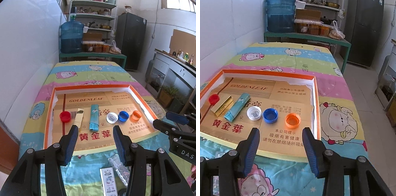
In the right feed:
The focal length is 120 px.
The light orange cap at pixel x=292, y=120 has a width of 31mm.
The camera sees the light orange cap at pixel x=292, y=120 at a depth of 235mm.
